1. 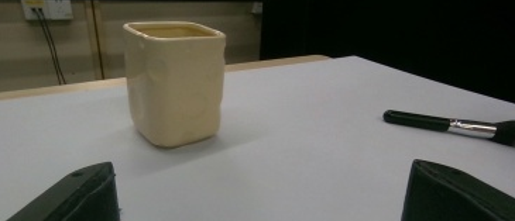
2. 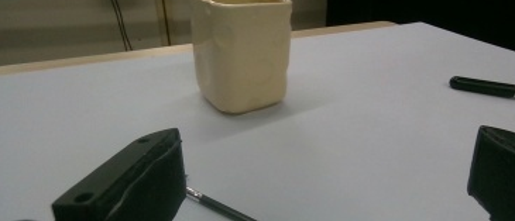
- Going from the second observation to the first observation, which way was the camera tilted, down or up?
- Up
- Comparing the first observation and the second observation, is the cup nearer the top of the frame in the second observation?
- Yes
